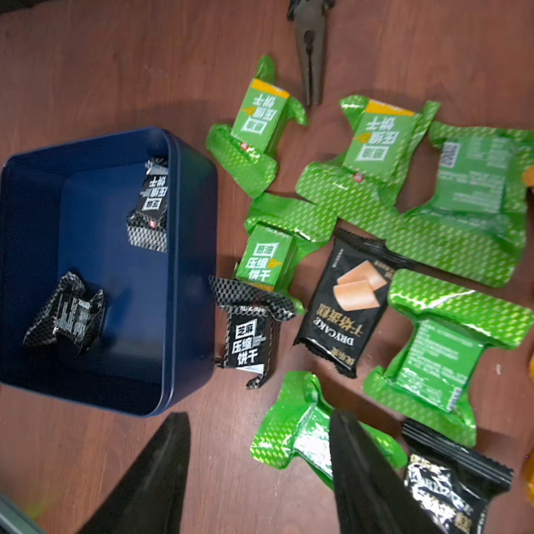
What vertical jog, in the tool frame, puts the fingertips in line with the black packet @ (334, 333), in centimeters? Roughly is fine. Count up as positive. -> -4
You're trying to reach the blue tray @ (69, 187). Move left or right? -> left
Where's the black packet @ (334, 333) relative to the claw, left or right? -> right
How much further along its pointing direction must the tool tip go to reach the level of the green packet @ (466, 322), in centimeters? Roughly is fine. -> 8
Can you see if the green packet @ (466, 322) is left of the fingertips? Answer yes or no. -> No
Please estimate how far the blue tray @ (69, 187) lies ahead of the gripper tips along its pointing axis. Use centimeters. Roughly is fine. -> 25
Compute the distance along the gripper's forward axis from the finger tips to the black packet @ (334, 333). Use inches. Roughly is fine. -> 4
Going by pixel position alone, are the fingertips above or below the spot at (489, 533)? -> Above
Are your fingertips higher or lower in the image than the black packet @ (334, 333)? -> Lower
